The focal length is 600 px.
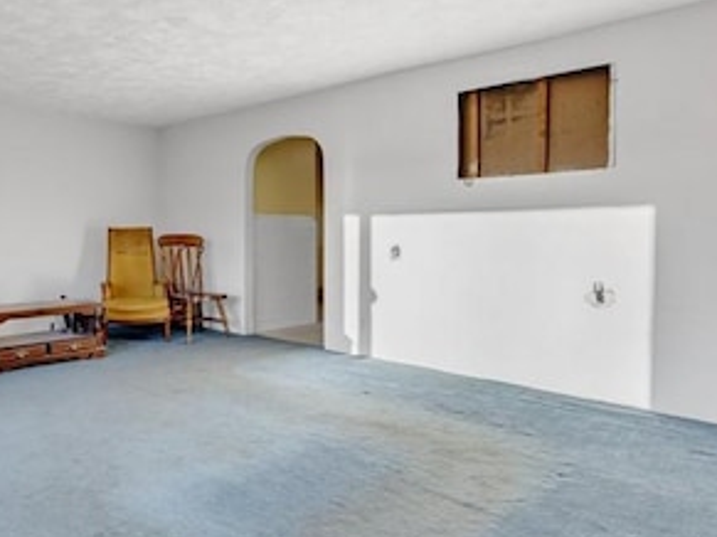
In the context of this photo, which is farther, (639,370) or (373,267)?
(373,267)

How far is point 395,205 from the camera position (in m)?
5.29

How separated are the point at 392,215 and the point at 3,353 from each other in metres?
3.43

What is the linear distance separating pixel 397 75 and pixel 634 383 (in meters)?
2.84

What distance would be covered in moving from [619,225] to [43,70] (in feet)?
14.1

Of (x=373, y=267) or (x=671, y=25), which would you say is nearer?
(x=671, y=25)

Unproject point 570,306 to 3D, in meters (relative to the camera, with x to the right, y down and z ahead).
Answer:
(1.35, 0.23, 4.58)

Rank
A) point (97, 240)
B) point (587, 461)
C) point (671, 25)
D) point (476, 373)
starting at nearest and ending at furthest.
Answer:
1. point (587, 461)
2. point (671, 25)
3. point (476, 373)
4. point (97, 240)

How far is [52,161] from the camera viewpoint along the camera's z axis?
5831mm

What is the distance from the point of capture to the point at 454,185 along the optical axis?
498 centimetres

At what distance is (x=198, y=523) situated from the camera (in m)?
2.28

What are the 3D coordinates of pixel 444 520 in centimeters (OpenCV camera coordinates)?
(28, 96, 253)

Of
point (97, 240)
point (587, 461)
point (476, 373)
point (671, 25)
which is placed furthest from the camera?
point (97, 240)

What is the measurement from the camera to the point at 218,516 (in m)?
2.36

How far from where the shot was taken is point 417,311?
528cm

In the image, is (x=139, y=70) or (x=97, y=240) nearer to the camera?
(x=139, y=70)

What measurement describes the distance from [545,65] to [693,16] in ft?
2.75

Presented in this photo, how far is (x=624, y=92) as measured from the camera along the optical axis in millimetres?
4249

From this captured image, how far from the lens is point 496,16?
389 cm

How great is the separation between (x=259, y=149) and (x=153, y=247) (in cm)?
168

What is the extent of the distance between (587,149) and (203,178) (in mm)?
3933

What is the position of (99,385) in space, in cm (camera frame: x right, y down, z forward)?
(-190, 85, 413)

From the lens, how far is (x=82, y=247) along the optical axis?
6.21m
